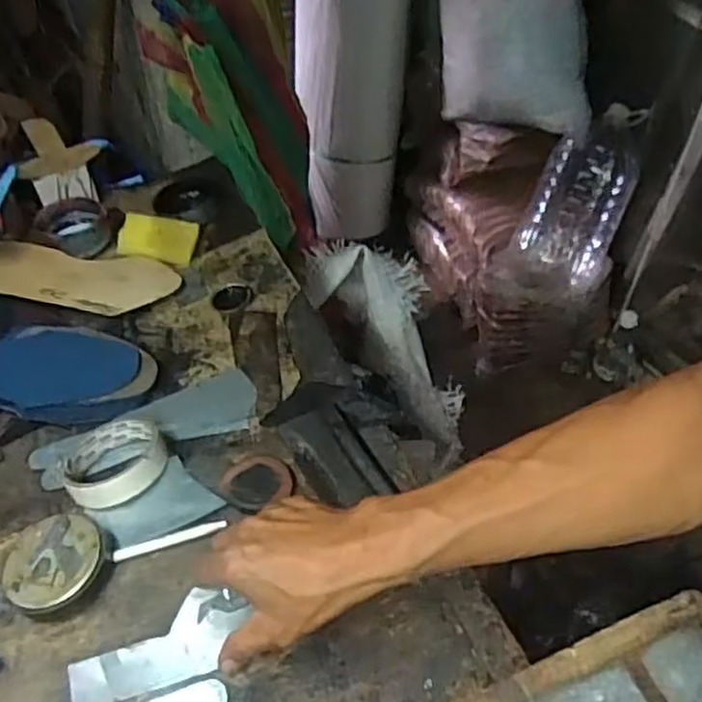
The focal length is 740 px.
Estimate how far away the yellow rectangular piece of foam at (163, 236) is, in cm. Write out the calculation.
Edge pixels: (119, 231), (196, 247)
Real size ≈ 8.9 cm
Size in the image = sqrt((196 - 119)^2 + (247 - 231)^2) = 79 px
Depth = focal length * real size / size in the image = 740 * 8.9 / 79 = 83.4 cm
